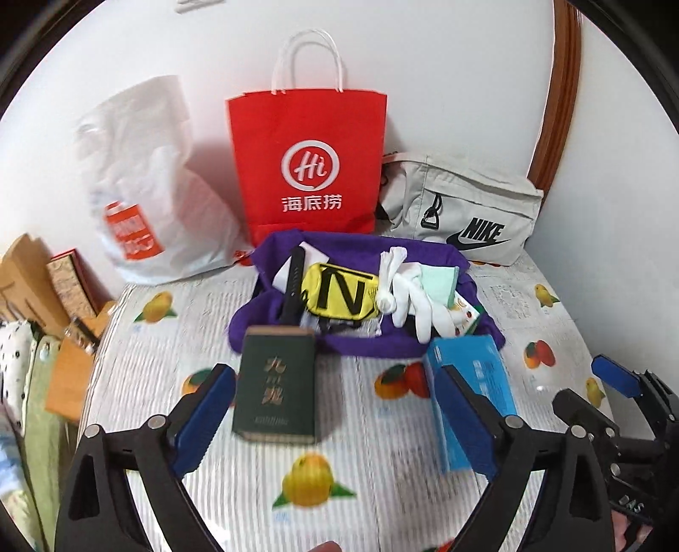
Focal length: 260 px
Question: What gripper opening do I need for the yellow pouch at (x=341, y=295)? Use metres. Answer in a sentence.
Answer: To grasp the yellow pouch at (x=341, y=295), the gripper must open about 0.101 metres.

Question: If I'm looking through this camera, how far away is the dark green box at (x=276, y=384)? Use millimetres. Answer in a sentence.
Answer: The dark green box at (x=276, y=384) lies at roughly 236 millimetres from the camera.

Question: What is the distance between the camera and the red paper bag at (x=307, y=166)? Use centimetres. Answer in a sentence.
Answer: The camera is separated from the red paper bag at (x=307, y=166) by 35.5 centimetres.

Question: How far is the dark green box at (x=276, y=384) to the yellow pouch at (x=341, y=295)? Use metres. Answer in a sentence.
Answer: The segment joining the dark green box at (x=276, y=384) and the yellow pouch at (x=341, y=295) has a length of 0.158 metres.

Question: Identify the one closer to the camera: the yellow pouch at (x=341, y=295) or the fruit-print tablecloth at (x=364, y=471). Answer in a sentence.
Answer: The nearer to the camera, of the yellow pouch at (x=341, y=295) and the fruit-print tablecloth at (x=364, y=471), is the fruit-print tablecloth.

